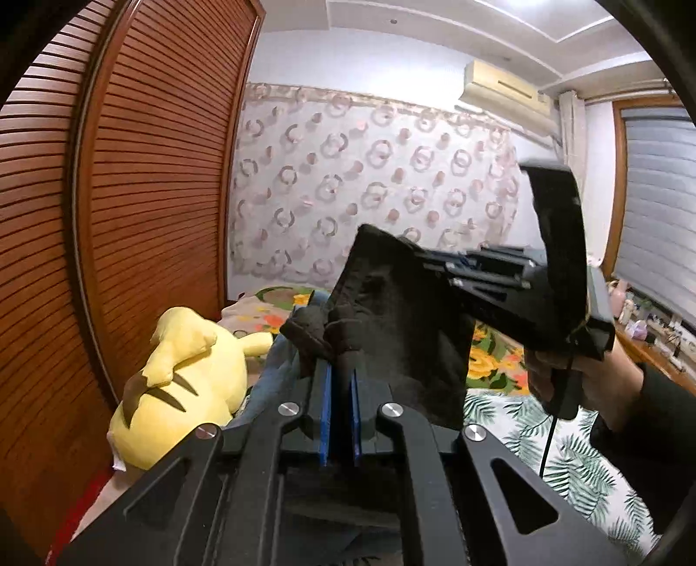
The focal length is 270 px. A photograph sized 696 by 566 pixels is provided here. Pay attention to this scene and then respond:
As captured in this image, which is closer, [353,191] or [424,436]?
[424,436]

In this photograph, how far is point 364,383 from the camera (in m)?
0.093

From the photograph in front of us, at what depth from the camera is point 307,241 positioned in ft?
6.133

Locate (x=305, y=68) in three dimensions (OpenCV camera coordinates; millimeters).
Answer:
(-266, -1656, 1449)

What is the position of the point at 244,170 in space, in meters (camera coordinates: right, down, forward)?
(-0.701, -0.885, 1.712)

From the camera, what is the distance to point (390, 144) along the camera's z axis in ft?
5.386

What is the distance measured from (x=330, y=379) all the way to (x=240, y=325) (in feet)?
2.614

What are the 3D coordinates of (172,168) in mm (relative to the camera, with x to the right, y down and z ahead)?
(-434, -320, 535)

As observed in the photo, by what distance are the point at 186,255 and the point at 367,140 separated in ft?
4.819

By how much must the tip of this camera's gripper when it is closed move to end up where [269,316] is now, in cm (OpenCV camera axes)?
(-24.7, 4.6, 77.7)

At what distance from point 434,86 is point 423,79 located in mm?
99

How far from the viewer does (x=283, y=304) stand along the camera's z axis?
40.21 inches

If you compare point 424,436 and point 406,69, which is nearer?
point 424,436

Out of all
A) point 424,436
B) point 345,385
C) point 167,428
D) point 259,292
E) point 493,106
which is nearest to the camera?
point 424,436

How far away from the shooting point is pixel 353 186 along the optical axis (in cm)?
174.2

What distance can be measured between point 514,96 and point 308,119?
61.93 inches

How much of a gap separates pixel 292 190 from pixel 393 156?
743 millimetres

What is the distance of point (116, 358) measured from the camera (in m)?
0.416

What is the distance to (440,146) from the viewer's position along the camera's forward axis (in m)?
1.623

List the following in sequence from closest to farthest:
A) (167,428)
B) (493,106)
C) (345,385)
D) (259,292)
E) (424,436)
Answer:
(424,436) → (345,385) → (167,428) → (259,292) → (493,106)

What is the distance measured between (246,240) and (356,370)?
195.5 cm

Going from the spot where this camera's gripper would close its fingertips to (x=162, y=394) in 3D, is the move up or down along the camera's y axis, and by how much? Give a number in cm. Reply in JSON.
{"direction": "down", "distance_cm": 12.3}

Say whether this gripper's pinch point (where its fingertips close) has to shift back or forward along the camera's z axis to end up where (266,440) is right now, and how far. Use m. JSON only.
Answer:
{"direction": "back", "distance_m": 0.068}

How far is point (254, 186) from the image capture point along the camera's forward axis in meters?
1.749

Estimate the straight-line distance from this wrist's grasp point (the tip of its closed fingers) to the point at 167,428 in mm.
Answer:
339

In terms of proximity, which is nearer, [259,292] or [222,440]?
[222,440]

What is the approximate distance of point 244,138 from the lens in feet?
5.356
